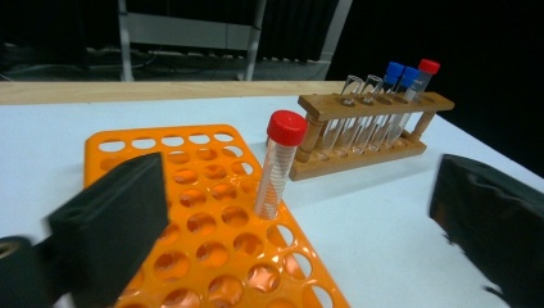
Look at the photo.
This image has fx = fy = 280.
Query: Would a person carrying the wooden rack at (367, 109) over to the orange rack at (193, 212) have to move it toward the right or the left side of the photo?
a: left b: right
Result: a
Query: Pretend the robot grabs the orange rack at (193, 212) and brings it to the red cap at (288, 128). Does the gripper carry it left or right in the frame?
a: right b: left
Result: a
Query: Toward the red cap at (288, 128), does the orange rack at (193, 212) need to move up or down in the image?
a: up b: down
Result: a
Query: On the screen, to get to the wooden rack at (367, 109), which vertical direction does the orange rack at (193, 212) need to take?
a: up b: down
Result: a
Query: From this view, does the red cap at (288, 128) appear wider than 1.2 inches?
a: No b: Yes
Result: a
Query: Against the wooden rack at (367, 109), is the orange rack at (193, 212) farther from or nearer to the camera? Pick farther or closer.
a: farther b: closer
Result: b
